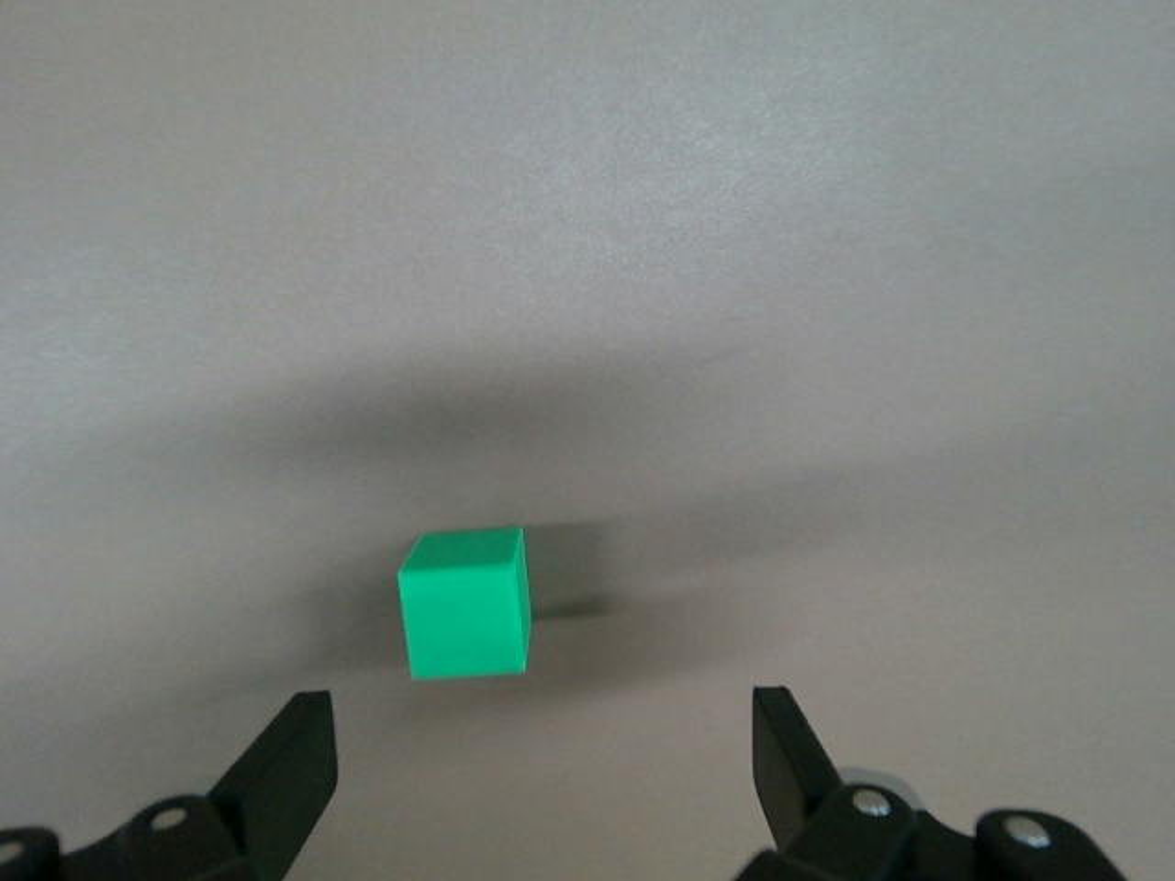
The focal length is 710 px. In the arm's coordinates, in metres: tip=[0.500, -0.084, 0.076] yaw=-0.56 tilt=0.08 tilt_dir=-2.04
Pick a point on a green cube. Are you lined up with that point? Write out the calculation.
Green cube: pixel (463, 579)
Going straight down, the gripper lands at: (555, 575)
Gap right in the image ≈ -0.025 m
Gap up in the image ≈ 0.012 m
Image right, in the arm's axes = (cos(yaw), sin(yaw)) = (cos(-0.56), sin(-0.56)) = (0.847, -0.531)
Image up, in the arm's axes = (-sin(yaw), cos(yaw)) = (0.531, 0.847)
Move = gap right × image right + gap up × image up = -0.025 × (0.847, -0.531) + 0.012 × (0.531, 0.847) = (-0.015, 0.023) m
New position = tip + move = (0.500, -0.084) + (-0.015, 0.023) = (0.485, -0.061) m
Length of the move = √((-0.015)² + 0.023²) = 0.027 m
Lined up (within 0.02 m)? 0.027 ≥ 0.02, so no
